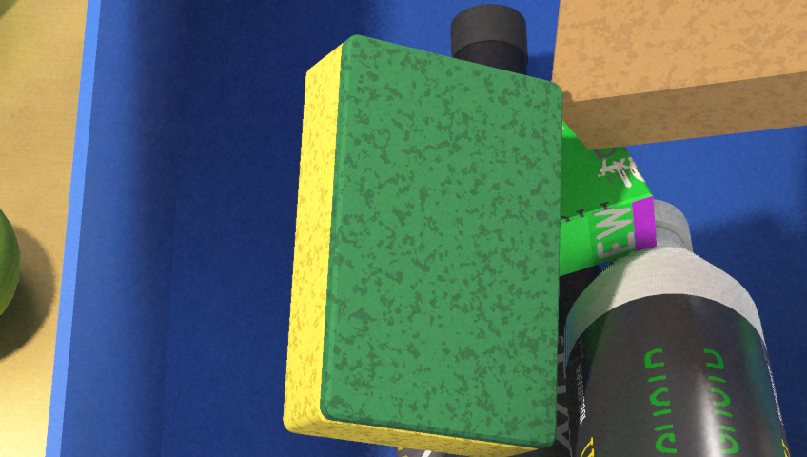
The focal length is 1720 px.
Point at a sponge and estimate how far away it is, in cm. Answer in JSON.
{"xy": [425, 254], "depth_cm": 49.7}
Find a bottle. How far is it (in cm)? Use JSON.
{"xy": [669, 359], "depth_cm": 50.4}
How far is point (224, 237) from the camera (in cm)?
68.1
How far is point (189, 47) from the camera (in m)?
0.725
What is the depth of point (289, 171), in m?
0.695
